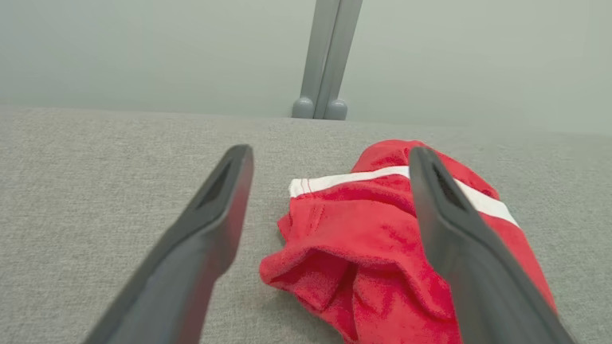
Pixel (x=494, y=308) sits 6.5 centimetres from the camera.
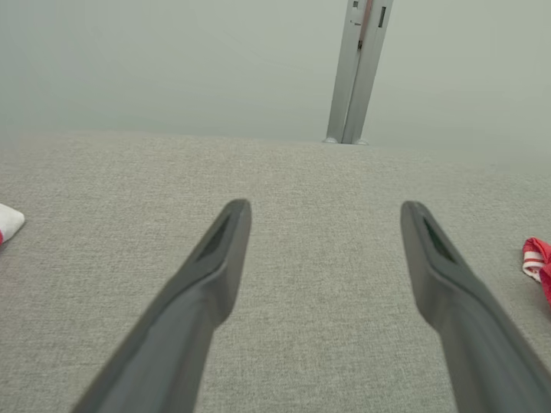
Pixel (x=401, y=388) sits 20.0 centimetres from the camera.
